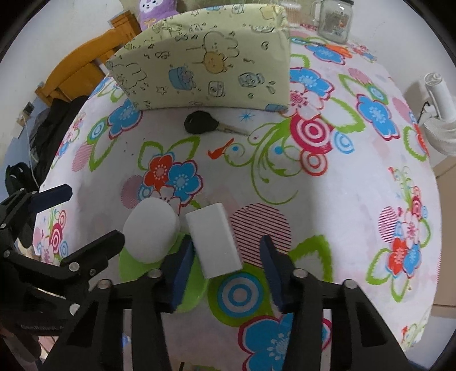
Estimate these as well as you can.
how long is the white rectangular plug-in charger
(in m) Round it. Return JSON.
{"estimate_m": 0.04}
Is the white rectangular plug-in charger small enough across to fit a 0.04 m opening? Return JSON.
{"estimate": true}
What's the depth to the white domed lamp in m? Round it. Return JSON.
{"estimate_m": 0.13}
